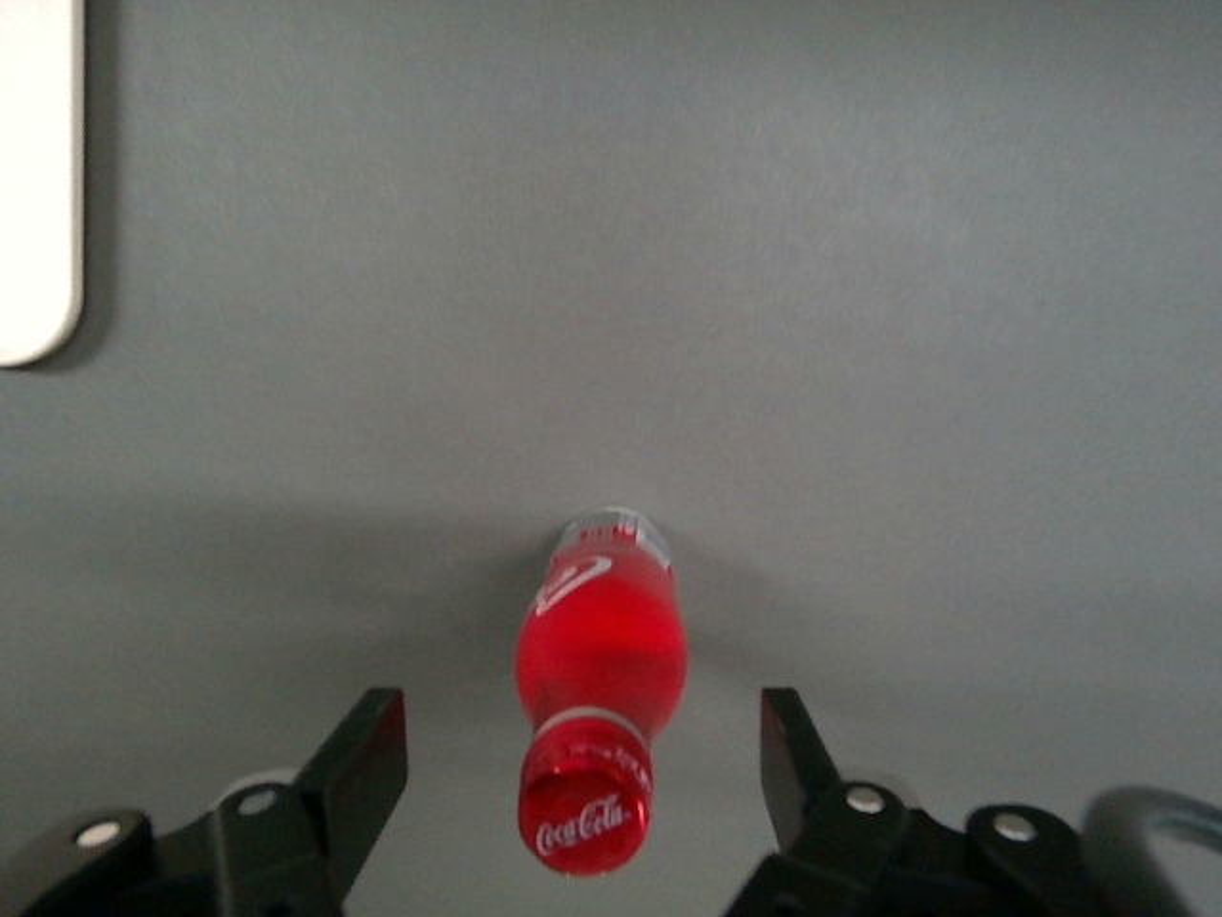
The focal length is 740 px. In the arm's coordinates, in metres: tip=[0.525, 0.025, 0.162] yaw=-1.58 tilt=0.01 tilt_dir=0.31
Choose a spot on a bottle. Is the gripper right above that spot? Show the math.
Bottle: pixel (600, 648)
Spot straight below the gripper: (583, 649)
Gap right in the picture ≈ 0.004 m
Gap up in the picture ≈ -0.001 m
Picture right, in the arm's axes = (cos(yaw), sin(yaw)) = (cos(-1.58), sin(-1.58)) = (-0.009, -1.000)
Picture up, in the arm's axes = (-sin(yaw), cos(yaw)) = (1.000, -0.009)
Move = gap right · picture right + gap up · picture up = 0.004 · (-0.009, -1.000) + (-0.001) · (1.000, -0.009) = (-0.001, -0.004) m
Target = tip + move = (0.525, 0.025) + (-0.001, -0.004) = (0.524, 0.021) m
Length of the move = √((-0.001)² + (-0.004)²) = 0.004 m
Lined up (within 0.02 m)? 0.004 < 0.02, so yes
